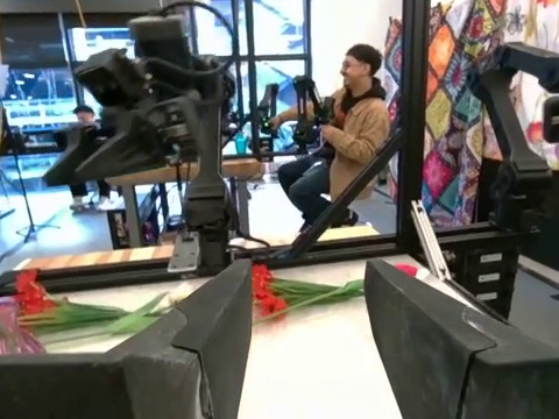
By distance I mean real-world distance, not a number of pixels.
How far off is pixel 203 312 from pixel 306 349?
0.414 metres

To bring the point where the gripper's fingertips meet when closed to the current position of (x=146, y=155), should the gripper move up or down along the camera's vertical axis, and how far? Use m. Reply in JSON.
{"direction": "up", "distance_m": 0.072}

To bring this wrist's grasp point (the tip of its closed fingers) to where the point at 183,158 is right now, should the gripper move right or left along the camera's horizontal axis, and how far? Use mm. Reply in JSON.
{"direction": "left", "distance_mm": 104}

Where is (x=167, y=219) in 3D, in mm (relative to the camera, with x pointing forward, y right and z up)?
(2706, -811, -71)

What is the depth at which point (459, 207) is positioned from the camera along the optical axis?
2862 millimetres

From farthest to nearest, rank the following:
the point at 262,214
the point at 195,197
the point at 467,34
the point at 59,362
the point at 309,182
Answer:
the point at 262,214
the point at 467,34
the point at 309,182
the point at 195,197
the point at 59,362

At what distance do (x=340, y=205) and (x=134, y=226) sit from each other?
1500 millimetres

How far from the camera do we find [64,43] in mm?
3974

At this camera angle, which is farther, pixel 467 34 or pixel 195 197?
pixel 467 34

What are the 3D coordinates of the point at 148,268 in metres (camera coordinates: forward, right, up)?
(0.679, -0.238, -0.107)

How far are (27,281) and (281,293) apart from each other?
37.5 centimetres

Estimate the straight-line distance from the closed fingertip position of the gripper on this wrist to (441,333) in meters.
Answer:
0.048

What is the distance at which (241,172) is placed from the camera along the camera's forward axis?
74.04 inches

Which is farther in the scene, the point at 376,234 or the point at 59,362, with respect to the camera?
the point at 376,234

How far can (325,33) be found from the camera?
4.496 meters

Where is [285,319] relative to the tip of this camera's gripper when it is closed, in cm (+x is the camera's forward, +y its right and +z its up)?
(41.3, 0.0, -13.3)

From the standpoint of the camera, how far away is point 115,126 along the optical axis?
1.251 ft

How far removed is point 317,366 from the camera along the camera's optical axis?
0.427 m

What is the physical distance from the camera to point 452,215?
297.4 centimetres

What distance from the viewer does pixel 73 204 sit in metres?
3.842

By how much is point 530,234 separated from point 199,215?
2.131ft

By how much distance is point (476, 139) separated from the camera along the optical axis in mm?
2615

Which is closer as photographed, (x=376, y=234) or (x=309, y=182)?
(x=376, y=234)

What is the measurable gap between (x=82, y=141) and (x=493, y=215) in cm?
79.0

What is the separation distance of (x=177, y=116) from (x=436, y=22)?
10.164 feet

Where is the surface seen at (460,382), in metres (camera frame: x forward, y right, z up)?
(0.061, 0.029, -0.028)

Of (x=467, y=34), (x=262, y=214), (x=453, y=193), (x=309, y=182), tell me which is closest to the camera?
(x=309, y=182)
